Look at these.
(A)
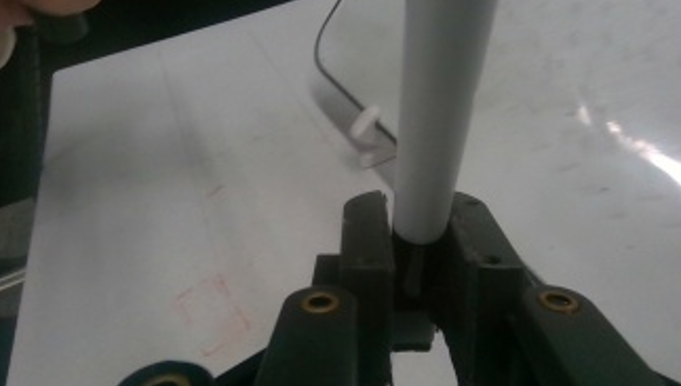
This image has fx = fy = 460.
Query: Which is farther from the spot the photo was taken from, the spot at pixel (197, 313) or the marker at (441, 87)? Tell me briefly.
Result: The spot at pixel (197, 313) is deeper.
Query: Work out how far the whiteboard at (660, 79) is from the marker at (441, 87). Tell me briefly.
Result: Roughly 14.5 centimetres.
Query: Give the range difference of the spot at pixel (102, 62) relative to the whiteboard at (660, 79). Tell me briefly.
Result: My estimate is 33.6 centimetres.
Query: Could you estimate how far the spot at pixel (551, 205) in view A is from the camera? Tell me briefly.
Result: About 17.7 centimetres from the camera.
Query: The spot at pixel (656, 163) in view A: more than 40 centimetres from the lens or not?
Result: no
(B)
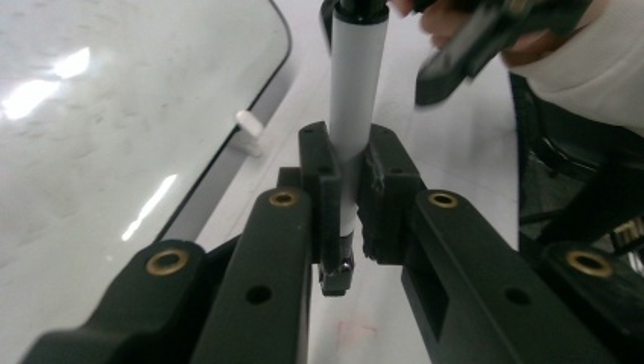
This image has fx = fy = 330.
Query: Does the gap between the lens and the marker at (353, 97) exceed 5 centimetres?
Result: yes
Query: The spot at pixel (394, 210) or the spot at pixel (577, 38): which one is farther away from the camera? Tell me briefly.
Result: The spot at pixel (577, 38) is the more distant one.
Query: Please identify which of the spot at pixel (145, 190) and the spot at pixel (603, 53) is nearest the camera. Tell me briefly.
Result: The spot at pixel (145, 190) is closer to the camera.
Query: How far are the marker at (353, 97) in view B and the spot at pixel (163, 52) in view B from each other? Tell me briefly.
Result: Just about 16.1 centimetres.
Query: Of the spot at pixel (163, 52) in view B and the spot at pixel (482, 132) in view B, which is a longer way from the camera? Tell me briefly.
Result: The spot at pixel (482, 132) in view B.
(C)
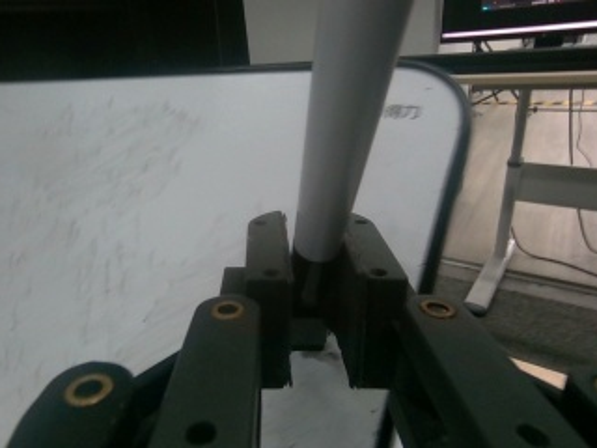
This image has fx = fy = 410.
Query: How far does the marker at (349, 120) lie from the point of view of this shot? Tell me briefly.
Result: 6.0 centimetres, roughly.
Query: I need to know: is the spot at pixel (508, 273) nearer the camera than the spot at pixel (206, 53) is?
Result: no
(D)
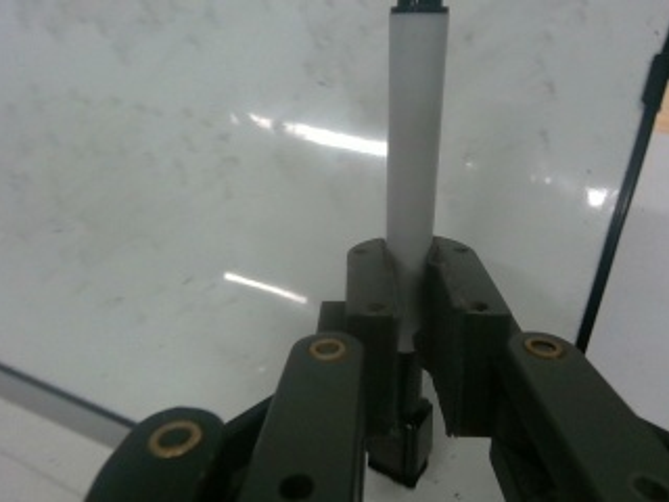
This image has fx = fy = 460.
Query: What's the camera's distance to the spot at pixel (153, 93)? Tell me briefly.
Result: The camera is 15.8 centimetres from the spot at pixel (153, 93).
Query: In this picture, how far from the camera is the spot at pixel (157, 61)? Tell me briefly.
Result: The depth is 15.7 centimetres.
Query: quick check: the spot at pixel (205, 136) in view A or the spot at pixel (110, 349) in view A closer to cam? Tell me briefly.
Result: The spot at pixel (110, 349) in view A is the nearer one.
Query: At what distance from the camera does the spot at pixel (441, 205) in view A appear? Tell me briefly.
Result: Close to 8.1 centimetres.
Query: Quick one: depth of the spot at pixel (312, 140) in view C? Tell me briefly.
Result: It's 6.6 centimetres away.
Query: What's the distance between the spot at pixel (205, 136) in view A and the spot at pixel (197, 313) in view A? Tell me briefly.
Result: I get 16.4 centimetres.
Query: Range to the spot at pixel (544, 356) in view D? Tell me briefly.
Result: The camera is 6.7 centimetres from the spot at pixel (544, 356) in view D.
